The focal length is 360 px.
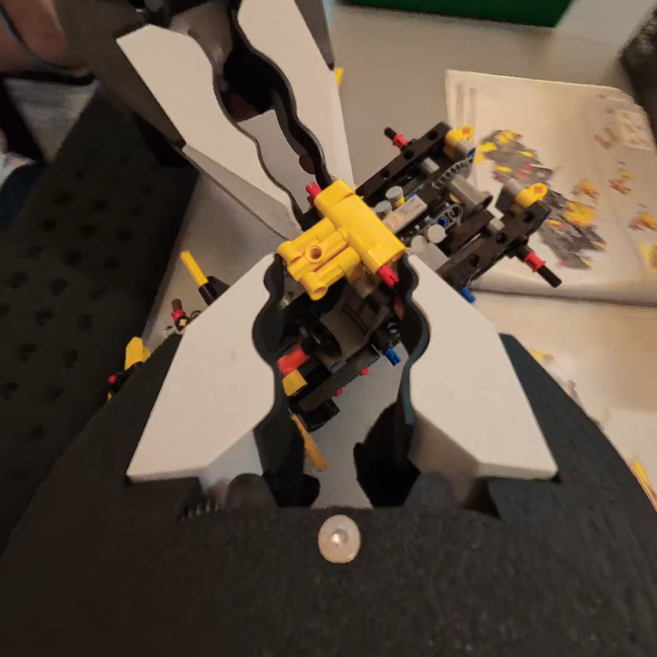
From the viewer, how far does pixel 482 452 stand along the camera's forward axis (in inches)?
2.59

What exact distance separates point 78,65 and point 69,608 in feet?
1.117

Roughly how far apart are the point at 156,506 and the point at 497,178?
0.337 metres

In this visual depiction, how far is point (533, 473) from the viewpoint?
0.206 feet

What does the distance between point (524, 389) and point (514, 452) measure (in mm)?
16

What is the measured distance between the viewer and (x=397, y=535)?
5.3 centimetres

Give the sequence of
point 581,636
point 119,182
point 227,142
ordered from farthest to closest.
point 119,182 → point 227,142 → point 581,636

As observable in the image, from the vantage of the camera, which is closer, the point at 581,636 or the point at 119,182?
the point at 581,636

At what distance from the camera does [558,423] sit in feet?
0.229

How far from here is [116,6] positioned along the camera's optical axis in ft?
0.387

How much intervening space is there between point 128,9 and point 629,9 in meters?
0.617

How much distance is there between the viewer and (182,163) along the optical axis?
0.177 meters

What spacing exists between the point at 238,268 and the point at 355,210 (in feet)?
0.521

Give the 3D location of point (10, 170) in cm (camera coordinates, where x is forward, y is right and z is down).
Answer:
(34.9, -30.9, -15.7)

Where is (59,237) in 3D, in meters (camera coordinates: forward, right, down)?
(0.245, -0.181, -0.064)

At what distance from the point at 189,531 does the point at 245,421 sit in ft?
0.070

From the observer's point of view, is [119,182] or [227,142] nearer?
[227,142]

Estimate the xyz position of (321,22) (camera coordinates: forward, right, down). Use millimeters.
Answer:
(131, -2, -123)

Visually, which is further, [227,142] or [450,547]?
[227,142]

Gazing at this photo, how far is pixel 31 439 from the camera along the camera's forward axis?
0.209m

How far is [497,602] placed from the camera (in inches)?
1.83

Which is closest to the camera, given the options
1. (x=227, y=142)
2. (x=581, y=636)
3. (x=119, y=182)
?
(x=581, y=636)

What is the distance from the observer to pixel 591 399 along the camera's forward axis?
238mm
